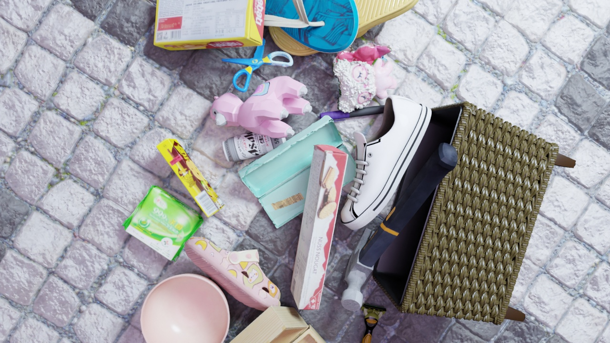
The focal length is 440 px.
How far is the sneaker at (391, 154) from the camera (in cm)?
74.3
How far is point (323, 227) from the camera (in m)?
0.715
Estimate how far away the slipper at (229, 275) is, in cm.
76.3
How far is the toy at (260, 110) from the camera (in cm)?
74.0
